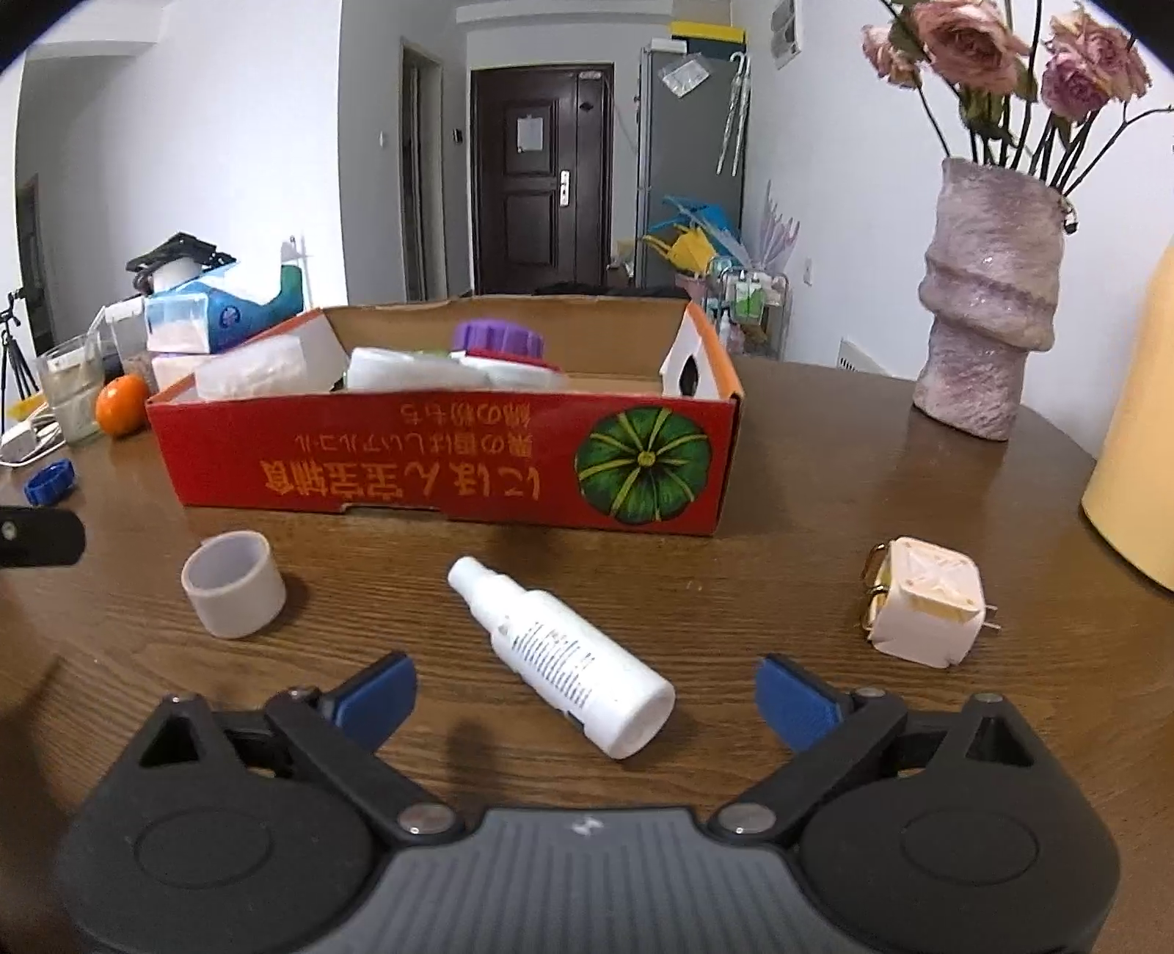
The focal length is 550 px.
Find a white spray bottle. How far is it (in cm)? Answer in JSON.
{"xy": [566, 661], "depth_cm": 16.1}
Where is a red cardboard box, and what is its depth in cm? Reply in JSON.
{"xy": [441, 478], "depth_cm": 25.0}
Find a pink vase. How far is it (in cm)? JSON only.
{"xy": [984, 323], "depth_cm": 33.5}
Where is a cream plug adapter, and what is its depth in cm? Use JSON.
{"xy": [925, 613], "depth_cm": 17.7}
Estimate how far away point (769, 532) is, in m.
0.267
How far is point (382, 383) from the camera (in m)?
0.174
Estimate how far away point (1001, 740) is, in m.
0.068
